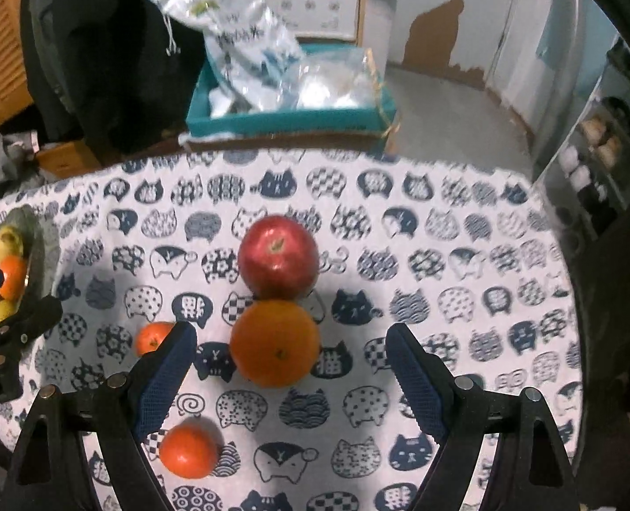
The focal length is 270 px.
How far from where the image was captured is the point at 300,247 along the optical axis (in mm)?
201

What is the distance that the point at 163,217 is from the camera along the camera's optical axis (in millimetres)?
258

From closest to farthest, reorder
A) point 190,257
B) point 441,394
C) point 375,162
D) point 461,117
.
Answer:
1. point 441,394
2. point 190,257
3. point 375,162
4. point 461,117

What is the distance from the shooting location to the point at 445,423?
6.2 cm

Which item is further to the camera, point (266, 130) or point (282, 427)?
point (266, 130)

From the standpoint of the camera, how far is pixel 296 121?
0.389 meters

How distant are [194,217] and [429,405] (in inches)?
10.47

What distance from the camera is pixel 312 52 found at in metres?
0.487

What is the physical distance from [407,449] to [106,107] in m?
0.727

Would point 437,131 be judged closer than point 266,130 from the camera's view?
No

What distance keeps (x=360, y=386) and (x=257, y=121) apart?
38.3 cm

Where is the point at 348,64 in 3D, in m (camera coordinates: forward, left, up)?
(0.362, -0.061, 0.308)

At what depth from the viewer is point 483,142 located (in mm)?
960

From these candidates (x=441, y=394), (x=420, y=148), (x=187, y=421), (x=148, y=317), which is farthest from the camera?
(x=420, y=148)

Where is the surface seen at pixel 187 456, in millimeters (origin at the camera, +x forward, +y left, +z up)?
(134, 84, -140)

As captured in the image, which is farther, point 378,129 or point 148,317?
point 378,129

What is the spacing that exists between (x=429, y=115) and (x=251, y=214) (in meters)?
1.099

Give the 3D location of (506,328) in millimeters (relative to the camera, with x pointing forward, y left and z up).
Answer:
(223, -199, -74)

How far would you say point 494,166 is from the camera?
89.6 centimetres

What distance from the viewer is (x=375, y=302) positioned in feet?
0.794

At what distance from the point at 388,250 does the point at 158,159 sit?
284 millimetres

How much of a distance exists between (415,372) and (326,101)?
43.4 centimetres

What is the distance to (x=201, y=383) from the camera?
0.197m
